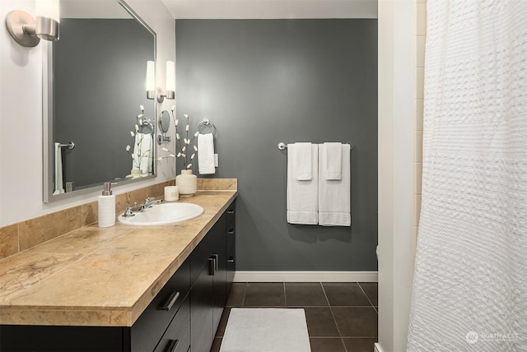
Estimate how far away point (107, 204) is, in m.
1.363
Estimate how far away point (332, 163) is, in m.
2.633
